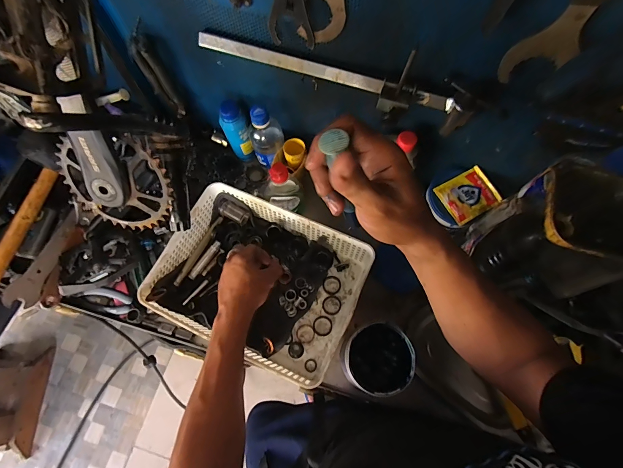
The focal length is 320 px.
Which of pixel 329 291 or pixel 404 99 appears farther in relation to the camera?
pixel 329 291

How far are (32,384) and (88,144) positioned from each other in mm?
1416

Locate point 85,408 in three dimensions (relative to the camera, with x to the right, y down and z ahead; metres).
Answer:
(-0.909, 0.702, 1.301)

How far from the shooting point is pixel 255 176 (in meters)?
0.685

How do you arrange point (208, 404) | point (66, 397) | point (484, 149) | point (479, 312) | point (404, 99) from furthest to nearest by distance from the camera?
point (66, 397) > point (484, 149) > point (404, 99) > point (208, 404) > point (479, 312)

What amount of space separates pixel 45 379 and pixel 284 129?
57.68 inches

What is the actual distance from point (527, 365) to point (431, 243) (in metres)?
0.188

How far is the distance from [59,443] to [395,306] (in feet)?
4.861

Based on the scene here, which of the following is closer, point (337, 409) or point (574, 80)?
point (574, 80)

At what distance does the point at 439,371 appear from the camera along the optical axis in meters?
0.558

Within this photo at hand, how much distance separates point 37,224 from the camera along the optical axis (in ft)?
1.994

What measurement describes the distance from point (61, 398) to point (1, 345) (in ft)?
1.200

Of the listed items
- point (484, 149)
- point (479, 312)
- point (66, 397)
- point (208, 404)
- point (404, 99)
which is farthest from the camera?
point (66, 397)

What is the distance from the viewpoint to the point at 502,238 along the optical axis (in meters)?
0.427

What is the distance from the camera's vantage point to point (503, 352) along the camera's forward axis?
347mm

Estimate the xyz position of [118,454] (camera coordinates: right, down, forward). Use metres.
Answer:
(-0.742, 0.846, 1.241)

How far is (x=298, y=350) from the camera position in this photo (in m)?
0.552

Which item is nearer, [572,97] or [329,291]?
[572,97]

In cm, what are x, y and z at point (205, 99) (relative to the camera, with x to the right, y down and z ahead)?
(-20.3, -25.7, 61.8)

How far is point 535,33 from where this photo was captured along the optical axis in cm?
34.6

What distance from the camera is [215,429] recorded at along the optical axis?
0.358m

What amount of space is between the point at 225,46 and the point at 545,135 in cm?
46.8

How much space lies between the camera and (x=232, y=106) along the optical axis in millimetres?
561
